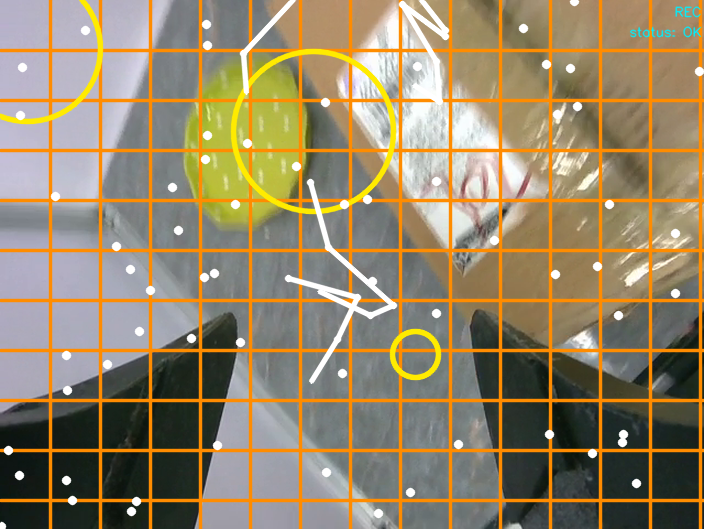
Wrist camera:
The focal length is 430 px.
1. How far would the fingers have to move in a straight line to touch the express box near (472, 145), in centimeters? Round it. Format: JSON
{"result_cm": 11}
